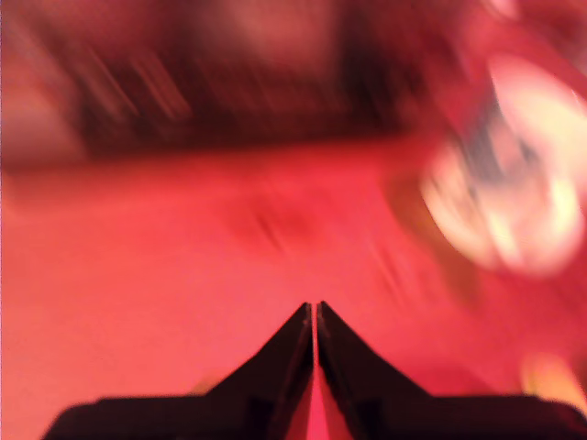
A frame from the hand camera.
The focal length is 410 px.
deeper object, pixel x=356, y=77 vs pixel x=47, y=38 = Pixel x=356, y=77.
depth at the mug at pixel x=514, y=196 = 22.7 cm.
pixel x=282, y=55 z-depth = 22.3 cm.
